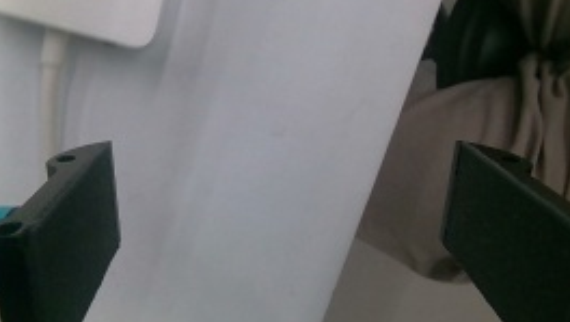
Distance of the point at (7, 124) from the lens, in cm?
That's 21.8 cm.
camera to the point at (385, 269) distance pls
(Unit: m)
About 1.025 m.
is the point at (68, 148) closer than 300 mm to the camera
Yes
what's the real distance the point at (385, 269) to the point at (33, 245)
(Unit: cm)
101.3 cm or so.
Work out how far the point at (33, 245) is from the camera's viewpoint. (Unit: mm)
Around 68 mm.
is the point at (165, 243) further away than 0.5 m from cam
No
